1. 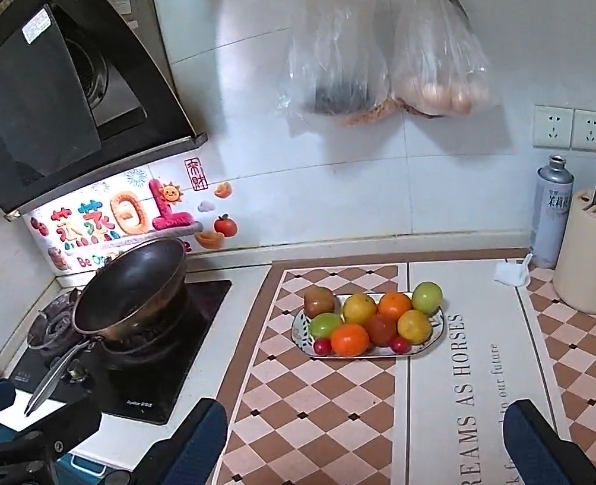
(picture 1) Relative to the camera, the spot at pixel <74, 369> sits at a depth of 70.6 cm.
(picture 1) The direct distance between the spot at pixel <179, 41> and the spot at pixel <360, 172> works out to 48.2 cm.
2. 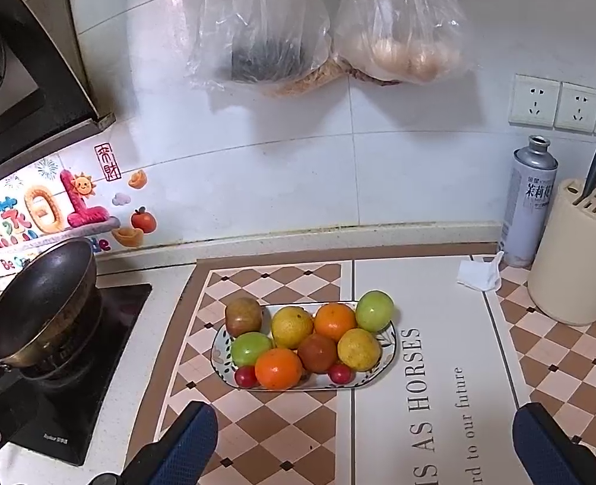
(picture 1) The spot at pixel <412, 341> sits 56.1 cm from the camera.
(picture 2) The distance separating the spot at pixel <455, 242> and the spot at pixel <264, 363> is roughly 44.5 cm.
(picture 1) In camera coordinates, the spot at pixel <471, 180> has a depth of 69.9 cm.
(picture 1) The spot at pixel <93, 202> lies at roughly 94.2 cm from the camera.
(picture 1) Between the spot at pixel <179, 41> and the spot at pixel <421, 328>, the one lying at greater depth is the spot at pixel <179, 41>.
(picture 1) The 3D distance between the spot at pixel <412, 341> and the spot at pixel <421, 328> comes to 2.7 cm.
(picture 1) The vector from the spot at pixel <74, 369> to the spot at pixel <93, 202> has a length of 46.7 cm.
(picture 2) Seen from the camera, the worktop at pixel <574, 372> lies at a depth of 39.8 cm.
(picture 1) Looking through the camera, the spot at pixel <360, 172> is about 75.2 cm away.
